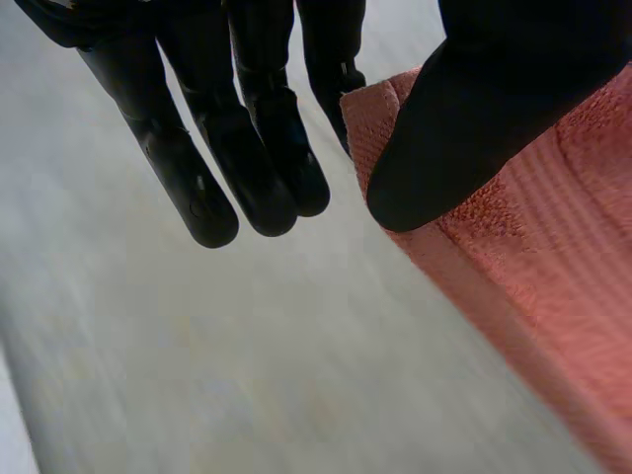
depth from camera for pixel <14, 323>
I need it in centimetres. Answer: about 52.5 cm
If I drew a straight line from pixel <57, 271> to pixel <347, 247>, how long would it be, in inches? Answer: about 16.3 in
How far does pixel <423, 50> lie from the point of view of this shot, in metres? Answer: about 0.665 m
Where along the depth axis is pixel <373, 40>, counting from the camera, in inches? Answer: about 26.7 in
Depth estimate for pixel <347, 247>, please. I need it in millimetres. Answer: about 555 mm
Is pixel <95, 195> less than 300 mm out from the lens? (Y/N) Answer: N
